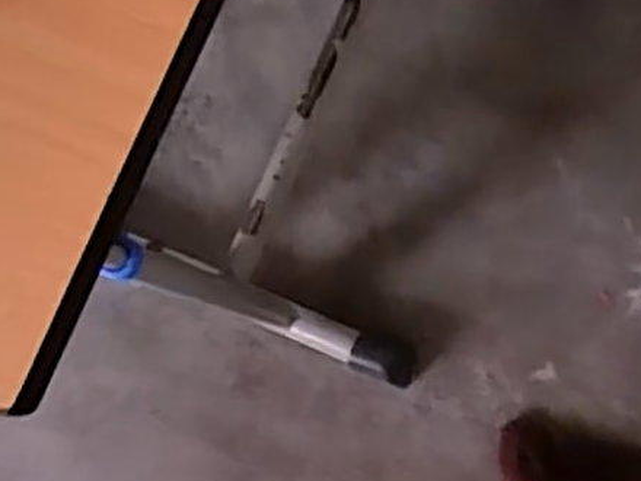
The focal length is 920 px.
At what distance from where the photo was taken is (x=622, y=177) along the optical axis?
1047 mm

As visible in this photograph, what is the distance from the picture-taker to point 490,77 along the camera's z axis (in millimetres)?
1121

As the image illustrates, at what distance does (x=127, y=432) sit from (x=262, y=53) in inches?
19.75

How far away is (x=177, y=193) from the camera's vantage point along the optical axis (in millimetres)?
1196

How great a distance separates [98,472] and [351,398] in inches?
13.83

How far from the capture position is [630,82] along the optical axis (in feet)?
3.514

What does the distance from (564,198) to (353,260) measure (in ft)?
0.855

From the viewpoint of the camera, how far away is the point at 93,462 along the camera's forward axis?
1187mm

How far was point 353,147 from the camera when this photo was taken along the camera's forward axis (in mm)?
1114

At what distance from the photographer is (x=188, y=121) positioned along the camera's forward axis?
1.255m

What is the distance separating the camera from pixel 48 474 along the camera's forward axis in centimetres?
118.8

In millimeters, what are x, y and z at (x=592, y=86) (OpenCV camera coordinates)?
(330, -184, 1087)

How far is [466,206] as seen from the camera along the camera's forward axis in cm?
109.4

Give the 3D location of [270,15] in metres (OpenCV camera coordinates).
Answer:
(-0.052, -0.270, 1.160)

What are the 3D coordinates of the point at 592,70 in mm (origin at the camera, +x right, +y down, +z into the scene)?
(330, -203, 1087)
